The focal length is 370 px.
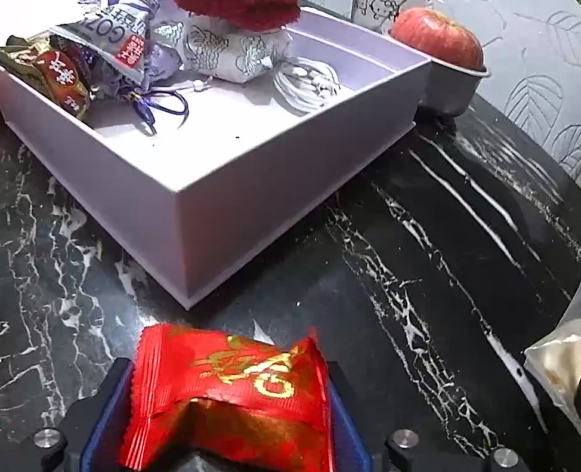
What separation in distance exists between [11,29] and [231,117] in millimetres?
183

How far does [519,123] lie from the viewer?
0.407 metres

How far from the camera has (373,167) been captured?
0.216 m

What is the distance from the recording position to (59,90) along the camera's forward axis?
0.165 metres

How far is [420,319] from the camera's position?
5.90 inches

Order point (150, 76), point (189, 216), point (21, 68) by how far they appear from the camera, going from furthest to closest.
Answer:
point (150, 76) > point (21, 68) > point (189, 216)

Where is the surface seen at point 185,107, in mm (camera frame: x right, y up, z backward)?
(-66, 85, -223)

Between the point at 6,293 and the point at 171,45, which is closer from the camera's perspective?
the point at 6,293

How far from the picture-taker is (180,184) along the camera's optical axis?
0.315 feet

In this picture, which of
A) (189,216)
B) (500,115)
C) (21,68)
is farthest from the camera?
(500,115)

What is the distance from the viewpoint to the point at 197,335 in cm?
10.7

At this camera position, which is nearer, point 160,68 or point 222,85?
point 160,68

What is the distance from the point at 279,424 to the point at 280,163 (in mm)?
87

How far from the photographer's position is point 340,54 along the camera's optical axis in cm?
26.4

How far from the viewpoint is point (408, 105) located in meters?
0.222

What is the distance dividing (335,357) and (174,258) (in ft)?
0.228

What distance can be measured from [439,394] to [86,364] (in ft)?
0.447

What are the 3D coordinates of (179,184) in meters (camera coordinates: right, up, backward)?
(-0.030, 0.014, -0.096)

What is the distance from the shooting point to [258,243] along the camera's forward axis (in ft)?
0.506

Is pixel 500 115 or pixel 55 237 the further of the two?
pixel 500 115

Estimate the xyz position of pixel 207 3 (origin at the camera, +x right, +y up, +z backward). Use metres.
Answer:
(-0.047, 0.158, -0.206)

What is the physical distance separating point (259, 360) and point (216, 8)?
0.221 m

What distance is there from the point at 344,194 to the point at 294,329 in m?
0.085
